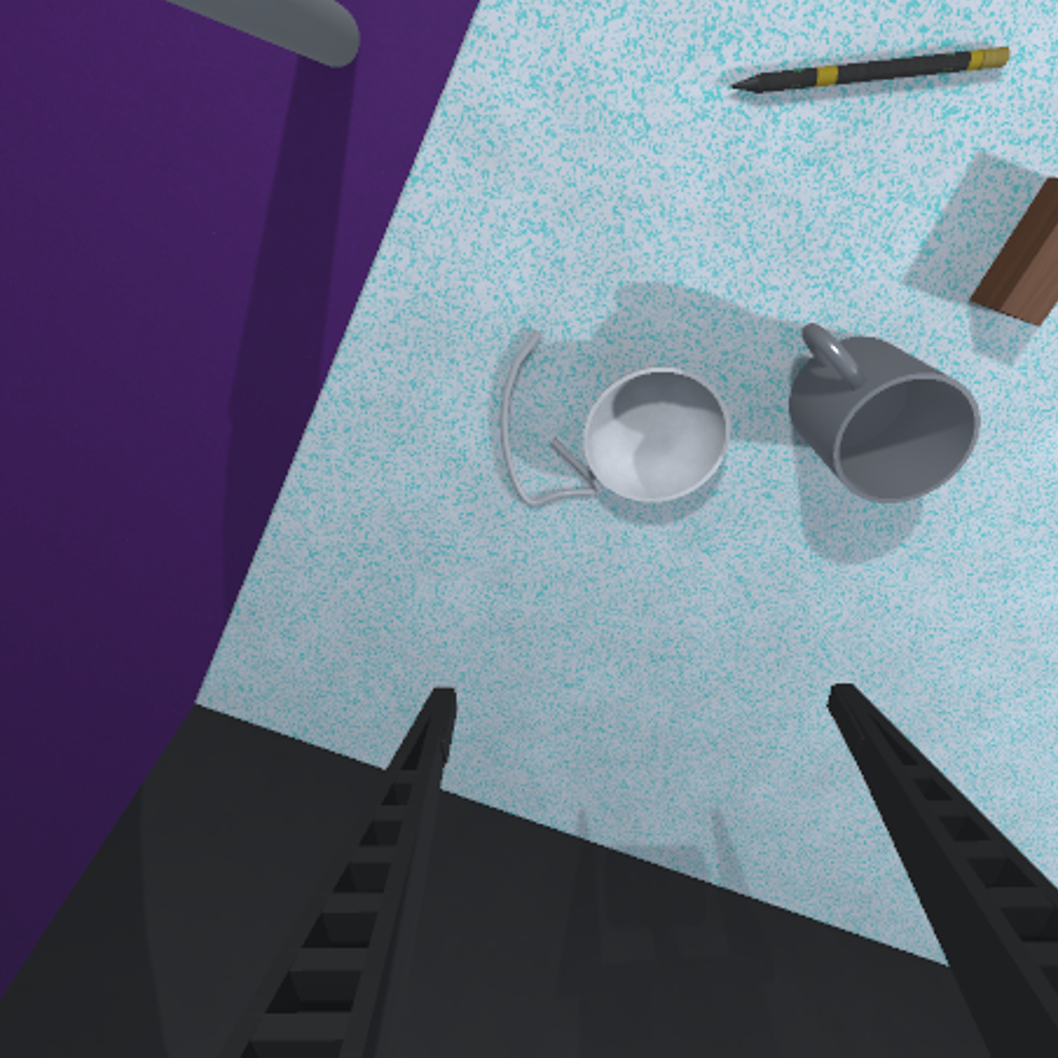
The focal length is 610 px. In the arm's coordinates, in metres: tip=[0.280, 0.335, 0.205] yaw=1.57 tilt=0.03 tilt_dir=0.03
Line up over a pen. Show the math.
Pen: at (876, 71)
Going straight down, the gripper lands at: (586, 348)
Error right in the image ≈ 0.149 m
Error up in the image ≈ 0.147 m
Image right, in the arm's axes = (cos(yaw), sin(yaw)) = (cos(1.57), sin(1.57)) = (0.001, 1.000)
Image up, in the arm's axes = (-sin(yaw), cos(yaw)) = (-1.000, 0.001)
Move = error right × image right + error up × image up = 0.149 × (0.001, 1.000) + 0.147 × (-1.000, 0.001) = (-0.147, 0.149) m
Goal = tip + move = (0.280, 0.335) + (-0.147, 0.149) = (0.133, 0.484) m
Distance to move = √((-0.147)² + 0.149²) = 0.209 m
Lined up before moving (within 0.02 m)? 0.209 ≥ 0.02, so no
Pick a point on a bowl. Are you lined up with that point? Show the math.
Bowl: at (656, 434)
Going straight down, the gripper lands at: (586, 348)
Error right in the image ≈ 0.049 m
Error up in the image ≈ -0.059 m
Image right, in the arm's axes = (cos(yaw), sin(yaw)) = (cos(1.57), sin(1.57)) = (0.001, 1.000)
Image up, in the arm's axes = (-sin(yaw), cos(yaw)) = (-1.000, 0.001)
Move = error right × image right + error up × image up = 0.049 × (0.001, 1.000) + (-0.059) × (-1.000, 0.001) = (0.059, 0.049) m
Goal = tip + move = (0.280, 0.335) + (0.059, 0.049) = (0.339, 0.384) m
Distance to move = √(0.059² + 0.049²) = 0.077 m
Lined up (within 0.02 m)? 0.077 ≥ 0.02, so no
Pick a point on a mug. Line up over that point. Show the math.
Mug: at (892, 427)
Going straight down, the gripper lands at: (586, 348)
Error right in the image ≈ 0.208 m
Error up in the image ≈ -0.054 m
Image right, in the arm's axes = (cos(yaw), sin(yaw)) = (cos(1.57), sin(1.57)) = (0.001, 1.000)
Image up, in the arm's axes = (-sin(yaw), cos(yaw)) = (-1.000, 0.001)
Move = error right × image right + error up × image up = 0.208 × (0.001, 1.000) + (-0.054) × (-1.000, 0.001) = (0.054, 0.208) m
Goal = tip + move = (0.280, 0.335) + (0.054, 0.208) = (0.334, 0.543) m
Distance to move = √(0.054² + 0.208²) = 0.215 m
Lined up before moving (within 0.02 m)? 0.215 ≥ 0.02, so no
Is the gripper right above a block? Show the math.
Block: at (1049, 249)
Going straight down, the gripper lands at: (586, 348)
Error right in the image ≈ 0.255 m
Error up in the image ≈ 0.062 m
Image right, in the arm's axes = (cos(yaw), sin(yaw)) = (cos(1.57), sin(1.57)) = (0.001, 1.000)
Image up, in the arm's axes = (-sin(yaw), cos(yaw)) = (-1.000, 0.001)
Move = error right × image right + error up × image up = 0.255 × (0.001, 1.000) + 0.062 × (-1.000, 0.001) = (-0.062, 0.255) m
Goal = tip + move = (0.280, 0.335) + (-0.062, 0.255) = (0.218, 0.590) m
Distance to move = √((-0.062)² + 0.255²) = 0.262 m
Lined up (within 0.02 m)? 0.262 ≥ 0.02, so no
